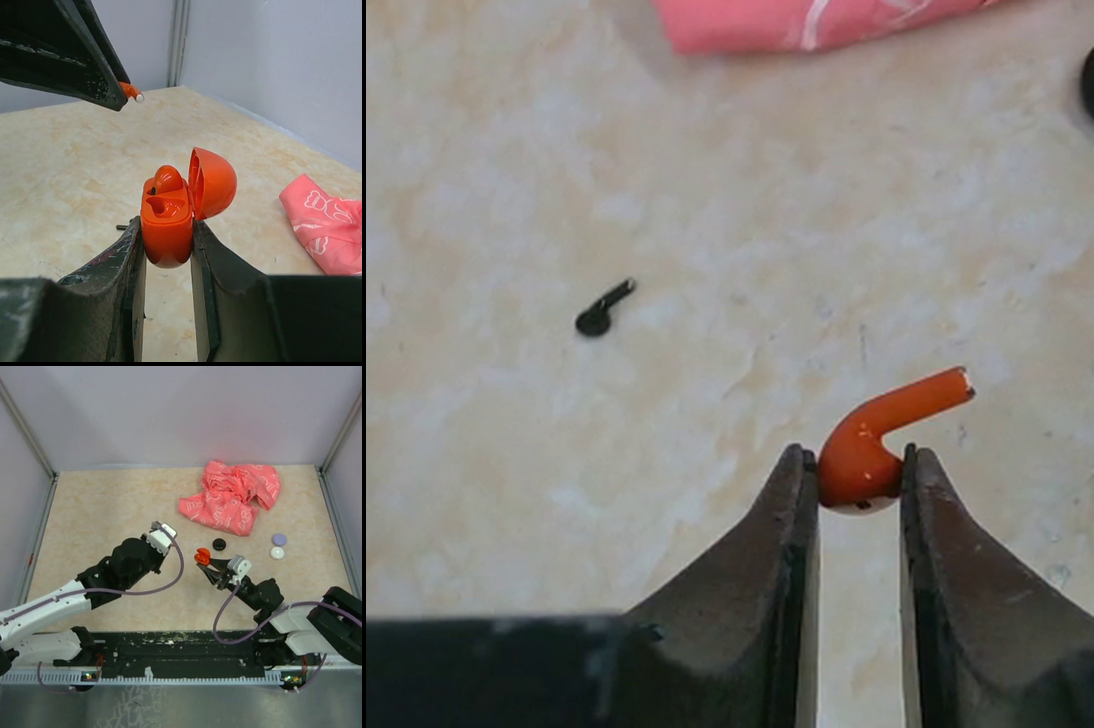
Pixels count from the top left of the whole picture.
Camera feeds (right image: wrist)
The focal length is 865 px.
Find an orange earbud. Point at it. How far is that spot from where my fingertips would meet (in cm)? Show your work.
Where the fingertips would meet: pixel (865, 471), depth ≈ 14.9 cm
Orange earbud: pixel (854, 460), depth ≈ 13.7 cm
Forward = object depth − fingertip depth = 13.7 − 14.9 = -1.2 cm
Right of the fingertips ≈ -0.2 cm
Down from the fingertips ≈ -0.3 cm
Total distance = √(forward² + right² + down²) = √((-1.2)² + (-0.2)² + (-0.3)²) = 1.3 cm
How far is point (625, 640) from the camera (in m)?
0.036
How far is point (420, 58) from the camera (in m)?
0.447
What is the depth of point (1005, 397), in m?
0.346
